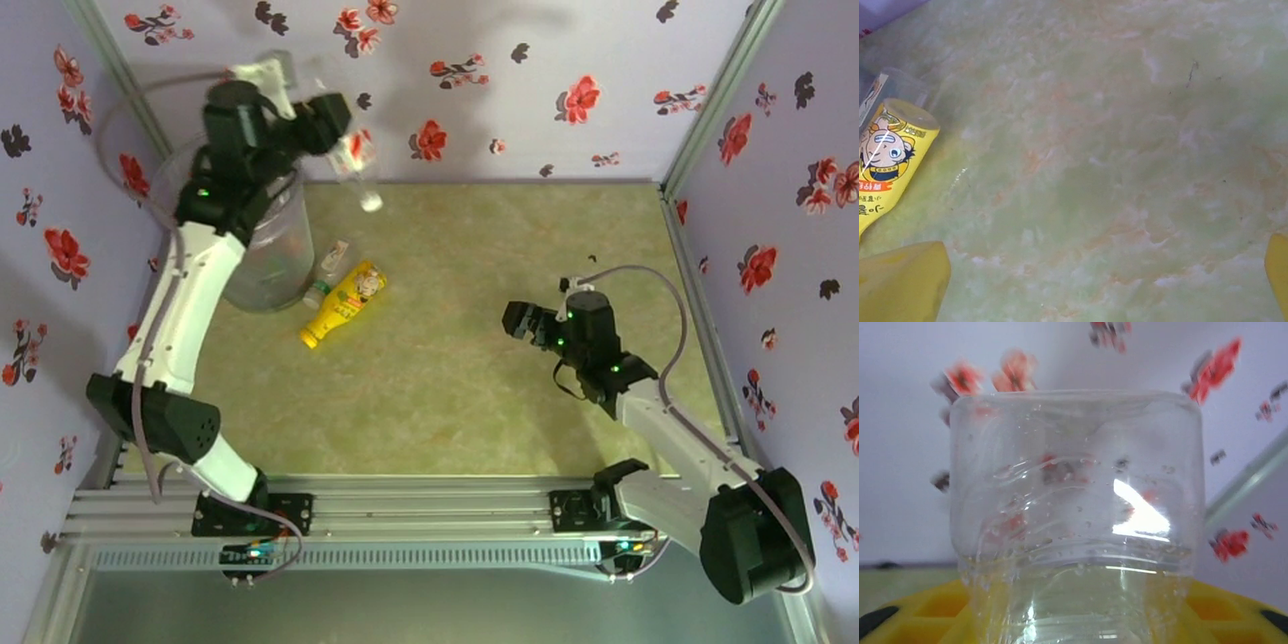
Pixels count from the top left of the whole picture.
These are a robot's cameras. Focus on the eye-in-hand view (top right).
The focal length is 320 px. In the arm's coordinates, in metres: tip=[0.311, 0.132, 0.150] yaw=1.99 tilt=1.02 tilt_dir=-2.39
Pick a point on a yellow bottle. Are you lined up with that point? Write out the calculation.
Yellow bottle: at (882, 161)
Where the gripper would land if it went straight down: (1211, 278)
Gap right in the picture: about -0.307 m
Gap up in the picture: about 0.125 m
Picture right, in the arm's axes = (cos(yaw), sin(yaw)) = (cos(1.99), sin(1.99)) = (-0.407, 0.913)
Picture up, in the arm's axes = (-sin(yaw), cos(yaw)) = (-0.913, -0.407)
Move = gap right * picture right + gap up * picture up = -0.307 * (-0.407, 0.913) + 0.125 * (-0.913, -0.407) = (0.011, -0.331) m
Goal = tip + move = (0.311, 0.132) + (0.011, -0.331) = (0.322, -0.199) m
Length of the move = sqrt(0.011^2 + (-0.331)^2) = 0.331 m
Lined up (within 0.02 m)? 0.331 >= 0.02, so no
